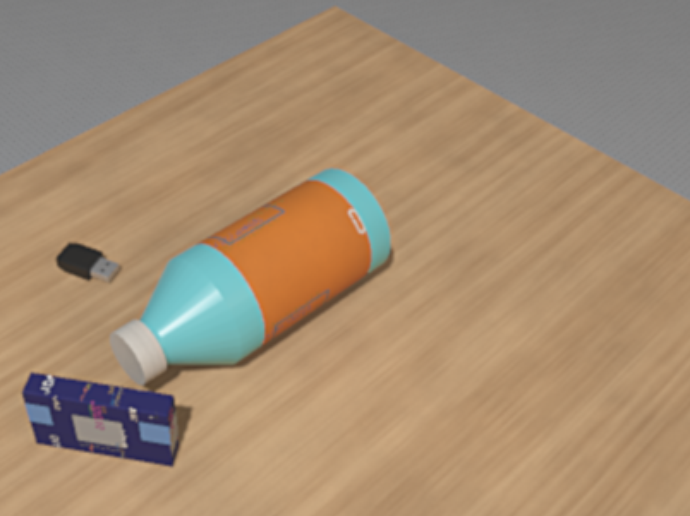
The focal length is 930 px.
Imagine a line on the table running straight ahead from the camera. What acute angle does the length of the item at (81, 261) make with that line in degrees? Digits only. 73
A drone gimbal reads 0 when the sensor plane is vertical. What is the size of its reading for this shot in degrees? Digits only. 46
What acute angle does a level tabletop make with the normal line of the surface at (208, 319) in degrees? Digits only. 36
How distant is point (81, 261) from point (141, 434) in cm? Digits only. 13.5
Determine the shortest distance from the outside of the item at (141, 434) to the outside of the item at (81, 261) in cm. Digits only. 9.6
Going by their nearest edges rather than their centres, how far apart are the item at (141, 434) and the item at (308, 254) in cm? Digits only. 1.5
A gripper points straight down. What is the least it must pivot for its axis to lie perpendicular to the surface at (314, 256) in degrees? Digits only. 47
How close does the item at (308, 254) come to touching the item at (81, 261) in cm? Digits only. 4.6
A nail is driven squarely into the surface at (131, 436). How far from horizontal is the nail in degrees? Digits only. 0
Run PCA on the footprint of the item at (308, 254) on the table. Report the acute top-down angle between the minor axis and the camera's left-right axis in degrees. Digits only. 41
